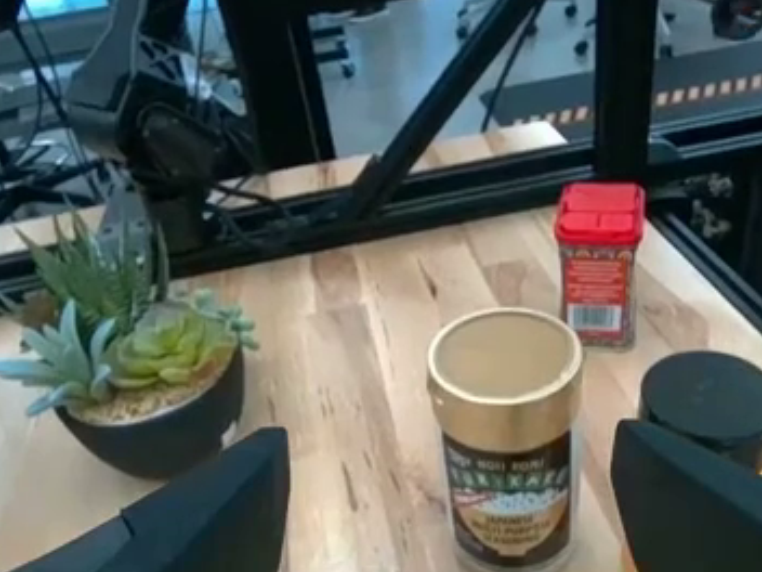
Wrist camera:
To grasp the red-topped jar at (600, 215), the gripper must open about 1.5 inches.
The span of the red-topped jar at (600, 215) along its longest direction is 3.9 inches.
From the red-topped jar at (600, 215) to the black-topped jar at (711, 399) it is 7.6 inches.
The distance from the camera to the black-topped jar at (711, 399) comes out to 9.1 inches.
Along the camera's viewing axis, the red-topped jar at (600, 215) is 15.8 inches out.
